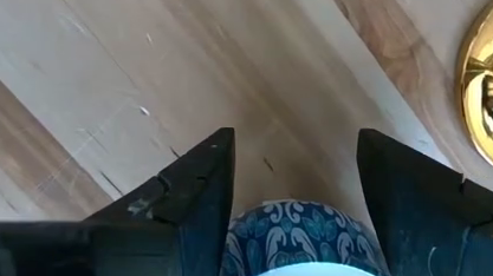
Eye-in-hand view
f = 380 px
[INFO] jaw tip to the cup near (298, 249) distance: 3.1 centimetres
